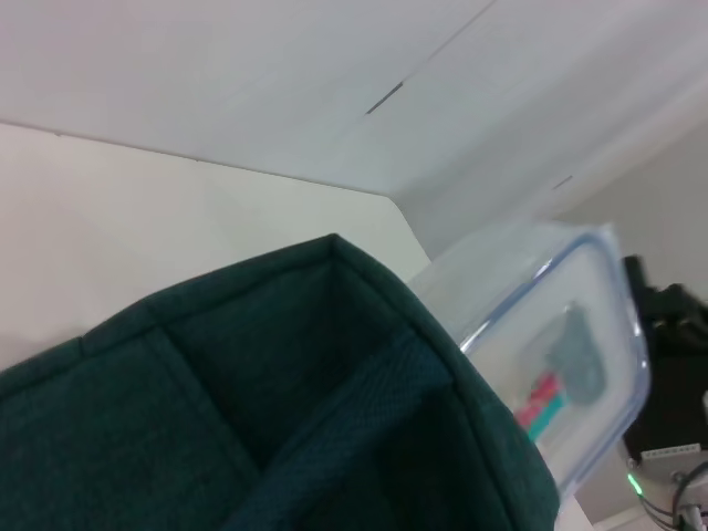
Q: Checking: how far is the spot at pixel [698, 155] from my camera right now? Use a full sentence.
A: Relative to the camera, the spot at pixel [698, 155] sits at a depth of 141.8 cm.
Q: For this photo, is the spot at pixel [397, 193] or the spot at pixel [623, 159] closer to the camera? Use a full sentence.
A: In the depth comparison of the spot at pixel [397, 193] and the spot at pixel [623, 159], the closer one is the spot at pixel [397, 193].
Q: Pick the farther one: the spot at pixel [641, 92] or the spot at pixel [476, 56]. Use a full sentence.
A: As for the spot at pixel [641, 92] and the spot at pixel [476, 56], the farther away is the spot at pixel [641, 92].
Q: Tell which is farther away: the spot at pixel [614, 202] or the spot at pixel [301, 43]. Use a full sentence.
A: Between the spot at pixel [301, 43] and the spot at pixel [614, 202], the one that lies farther from the camera is the spot at pixel [614, 202].
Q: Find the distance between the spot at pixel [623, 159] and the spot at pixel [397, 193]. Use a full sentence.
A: In the real scene, the spot at pixel [623, 159] and the spot at pixel [397, 193] are separated by 68.6 cm, point to point.
